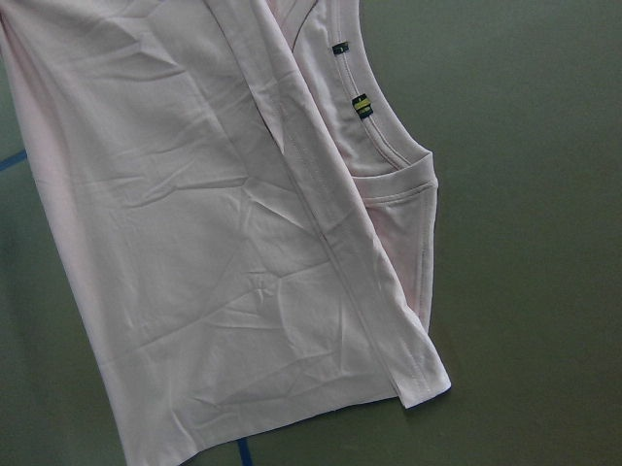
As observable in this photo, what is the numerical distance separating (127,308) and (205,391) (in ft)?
0.359

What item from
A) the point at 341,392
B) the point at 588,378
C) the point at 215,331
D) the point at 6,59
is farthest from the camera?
the point at 6,59

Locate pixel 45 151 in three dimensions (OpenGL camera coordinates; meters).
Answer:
(-0.273, 0.082, -0.459)

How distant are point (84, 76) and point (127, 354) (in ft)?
0.904

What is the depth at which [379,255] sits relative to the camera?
0.338 m

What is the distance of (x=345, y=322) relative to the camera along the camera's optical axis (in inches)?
13.74

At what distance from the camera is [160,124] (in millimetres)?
410

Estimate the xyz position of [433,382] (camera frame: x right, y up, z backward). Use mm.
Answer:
(88, -110, -325)

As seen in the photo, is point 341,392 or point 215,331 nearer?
point 341,392

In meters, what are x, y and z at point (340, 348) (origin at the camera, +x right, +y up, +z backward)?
(0.022, -0.091, -0.350)

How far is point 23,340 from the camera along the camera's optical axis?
18.57 inches

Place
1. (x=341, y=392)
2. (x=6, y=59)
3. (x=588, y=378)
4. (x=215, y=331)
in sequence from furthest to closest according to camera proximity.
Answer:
(x=6, y=59), (x=215, y=331), (x=341, y=392), (x=588, y=378)

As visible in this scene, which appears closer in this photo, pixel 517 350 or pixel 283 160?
pixel 517 350

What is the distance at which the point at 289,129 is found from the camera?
1.188 feet

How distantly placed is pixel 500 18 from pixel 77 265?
427 mm

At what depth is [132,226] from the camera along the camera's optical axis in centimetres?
42.1

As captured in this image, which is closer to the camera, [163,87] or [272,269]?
[272,269]

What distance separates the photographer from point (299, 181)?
1.183ft

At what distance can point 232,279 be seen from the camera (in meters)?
0.384

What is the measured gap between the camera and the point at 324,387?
1.167 ft

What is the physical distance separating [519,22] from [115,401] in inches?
18.30

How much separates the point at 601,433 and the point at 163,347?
1.126 ft

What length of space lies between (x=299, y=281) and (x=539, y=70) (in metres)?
0.230
